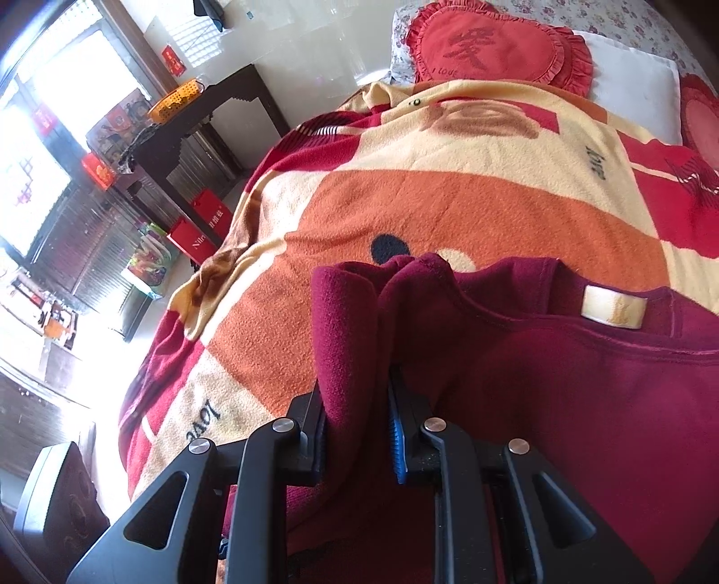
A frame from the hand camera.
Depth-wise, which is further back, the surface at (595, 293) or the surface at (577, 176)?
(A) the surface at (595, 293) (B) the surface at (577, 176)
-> B
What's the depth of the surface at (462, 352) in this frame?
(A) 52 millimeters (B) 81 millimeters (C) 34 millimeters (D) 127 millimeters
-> D
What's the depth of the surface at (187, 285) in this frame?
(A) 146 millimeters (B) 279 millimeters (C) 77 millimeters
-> B
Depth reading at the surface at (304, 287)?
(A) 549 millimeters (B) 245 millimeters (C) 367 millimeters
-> B
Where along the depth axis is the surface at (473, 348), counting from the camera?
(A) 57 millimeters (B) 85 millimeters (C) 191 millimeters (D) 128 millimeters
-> D
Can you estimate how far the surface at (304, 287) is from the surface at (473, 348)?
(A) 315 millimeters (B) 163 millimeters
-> B
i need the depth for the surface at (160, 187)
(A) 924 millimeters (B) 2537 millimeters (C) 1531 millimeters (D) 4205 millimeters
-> A
